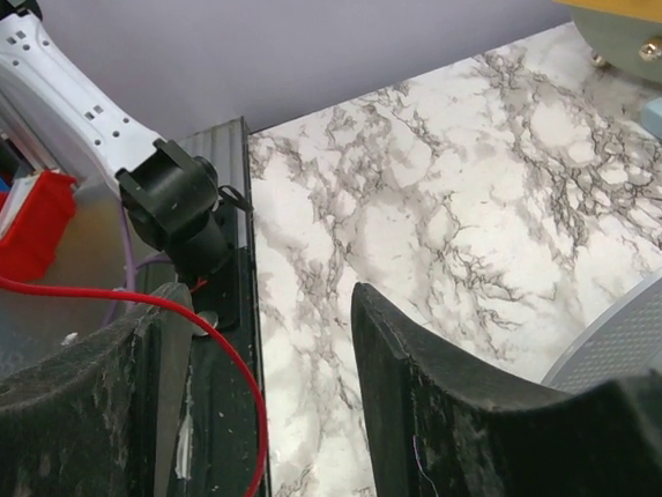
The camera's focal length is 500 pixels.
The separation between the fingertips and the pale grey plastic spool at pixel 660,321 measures 17.2 centimeters.
